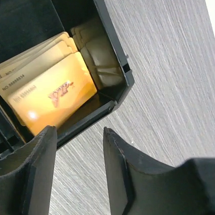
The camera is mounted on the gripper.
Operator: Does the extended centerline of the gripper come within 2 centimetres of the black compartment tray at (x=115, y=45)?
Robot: no
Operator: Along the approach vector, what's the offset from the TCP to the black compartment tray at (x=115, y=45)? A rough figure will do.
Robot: about 7 centimetres
